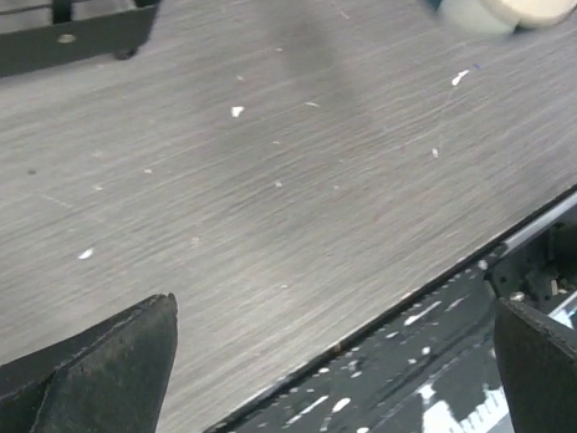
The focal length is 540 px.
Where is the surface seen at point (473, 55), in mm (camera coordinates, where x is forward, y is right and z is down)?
(528, 184, -160)

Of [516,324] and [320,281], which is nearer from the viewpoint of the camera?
[516,324]

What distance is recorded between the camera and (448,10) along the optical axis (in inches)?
11.07

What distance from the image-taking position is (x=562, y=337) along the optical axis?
0.337 ft

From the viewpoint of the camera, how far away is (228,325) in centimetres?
37.7

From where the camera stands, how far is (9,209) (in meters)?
0.343

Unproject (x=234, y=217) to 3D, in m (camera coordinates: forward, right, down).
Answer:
(0.397, -0.038, 0.001)

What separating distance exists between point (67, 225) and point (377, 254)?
0.228 metres

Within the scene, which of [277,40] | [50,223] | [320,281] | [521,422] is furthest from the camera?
[277,40]

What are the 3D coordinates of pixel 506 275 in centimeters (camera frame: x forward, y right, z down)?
(47.5, 20.1, 5.4)

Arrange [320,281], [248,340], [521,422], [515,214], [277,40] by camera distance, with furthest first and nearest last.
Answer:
[515,214] > [277,40] > [320,281] > [248,340] > [521,422]

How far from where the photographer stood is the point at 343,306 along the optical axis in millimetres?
414

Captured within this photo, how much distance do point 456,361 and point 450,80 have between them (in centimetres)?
26.3

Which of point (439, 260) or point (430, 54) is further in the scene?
point (430, 54)

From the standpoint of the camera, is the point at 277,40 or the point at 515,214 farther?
the point at 515,214

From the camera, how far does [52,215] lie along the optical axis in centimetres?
35.1

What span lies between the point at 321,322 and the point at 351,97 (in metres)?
0.192

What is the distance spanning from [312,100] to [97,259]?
0.207m

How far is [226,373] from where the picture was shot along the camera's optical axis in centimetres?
36.9

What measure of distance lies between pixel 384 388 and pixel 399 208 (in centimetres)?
15.0

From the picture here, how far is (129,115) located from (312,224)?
0.152m

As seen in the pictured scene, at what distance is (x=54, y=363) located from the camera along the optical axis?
0.317 ft

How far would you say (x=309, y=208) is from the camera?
42.1 centimetres
